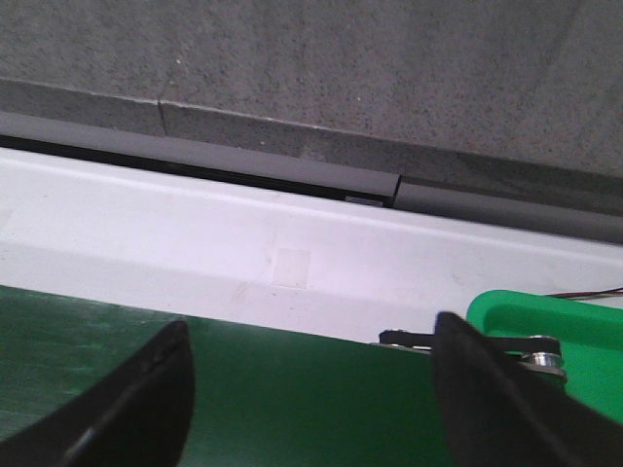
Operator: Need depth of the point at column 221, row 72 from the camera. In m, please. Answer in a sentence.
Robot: The z-distance from the camera to the point at column 221, row 72 is 0.442 m.
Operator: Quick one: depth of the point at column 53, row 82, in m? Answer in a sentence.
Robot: The camera is separated from the point at column 53, row 82 by 0.412 m.
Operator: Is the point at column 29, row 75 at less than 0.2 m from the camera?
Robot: No.
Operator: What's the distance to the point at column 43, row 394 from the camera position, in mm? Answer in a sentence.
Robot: The point at column 43, row 394 sits 281 mm from the camera.
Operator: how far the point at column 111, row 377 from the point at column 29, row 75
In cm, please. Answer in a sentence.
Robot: The vector from the point at column 111, row 377 to the point at column 29, row 75 has a length of 41.7 cm.
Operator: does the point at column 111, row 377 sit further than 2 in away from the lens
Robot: Yes.
